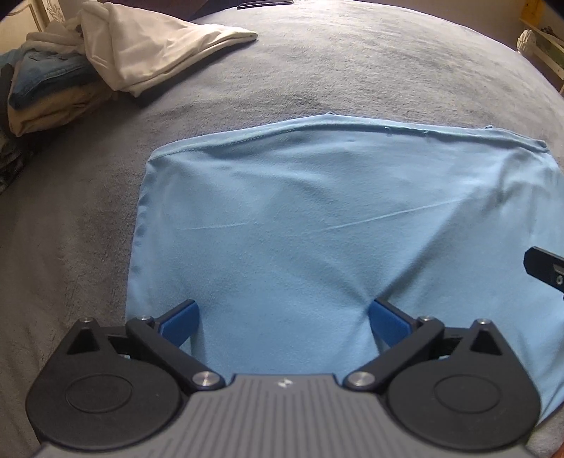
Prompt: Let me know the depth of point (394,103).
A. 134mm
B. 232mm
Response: B.

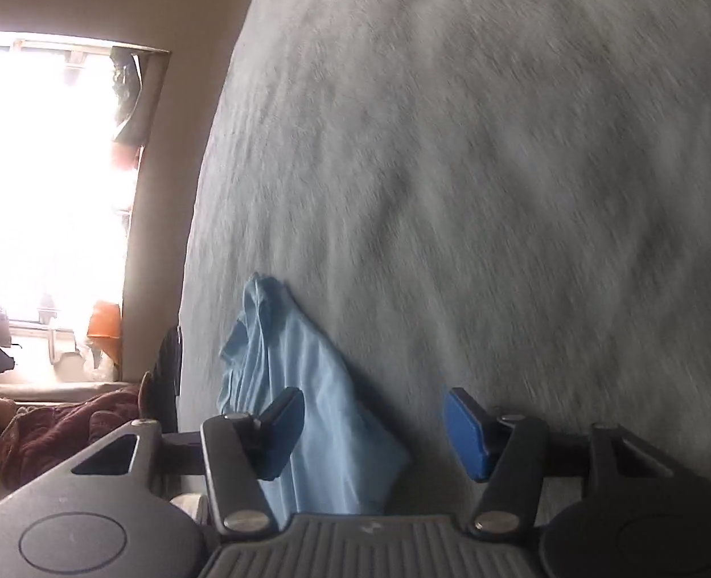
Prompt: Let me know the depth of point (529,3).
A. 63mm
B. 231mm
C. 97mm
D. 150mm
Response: D.

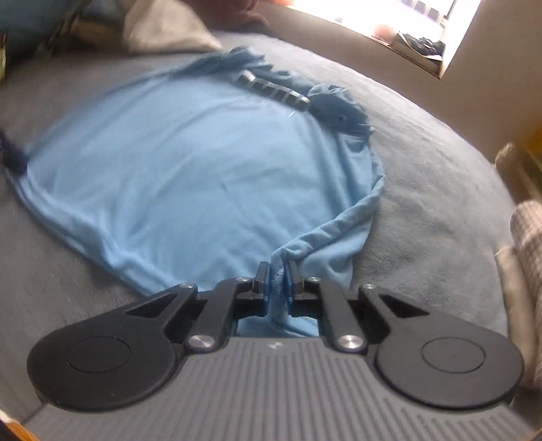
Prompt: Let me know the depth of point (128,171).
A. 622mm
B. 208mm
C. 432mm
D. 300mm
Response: B.

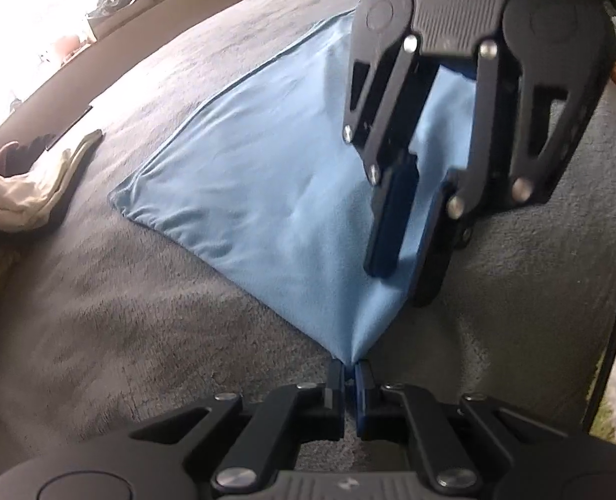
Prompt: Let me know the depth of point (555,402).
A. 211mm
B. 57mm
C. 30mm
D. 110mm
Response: D.

